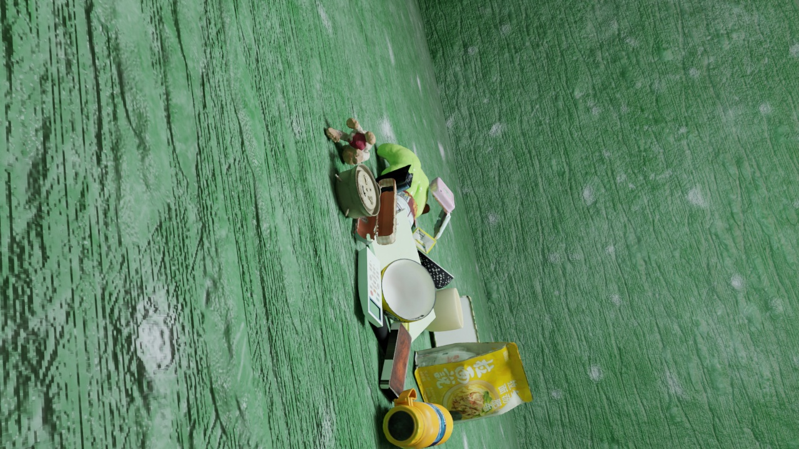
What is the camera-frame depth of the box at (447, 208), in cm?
148.2
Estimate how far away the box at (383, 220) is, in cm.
107.3
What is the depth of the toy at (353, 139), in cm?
103.9
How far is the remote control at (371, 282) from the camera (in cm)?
97.5
